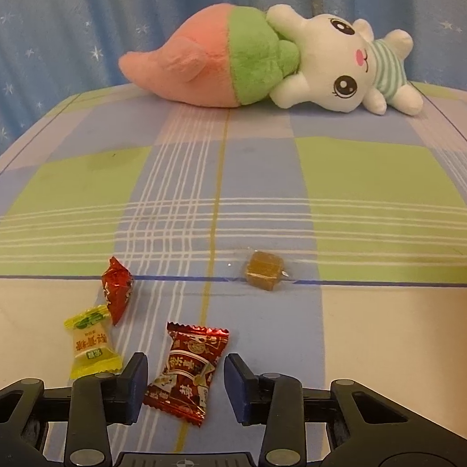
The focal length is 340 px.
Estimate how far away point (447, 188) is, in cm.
22.0
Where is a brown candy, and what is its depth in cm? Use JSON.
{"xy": [264, 270], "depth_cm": 20.1}
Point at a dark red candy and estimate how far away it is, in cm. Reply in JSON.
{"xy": [188, 372], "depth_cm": 16.8}
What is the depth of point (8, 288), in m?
0.252
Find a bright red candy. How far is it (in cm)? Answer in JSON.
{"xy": [116, 289], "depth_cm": 20.4}
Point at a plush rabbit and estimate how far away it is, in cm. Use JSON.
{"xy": [275, 61], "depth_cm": 28.5}
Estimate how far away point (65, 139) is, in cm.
40.8
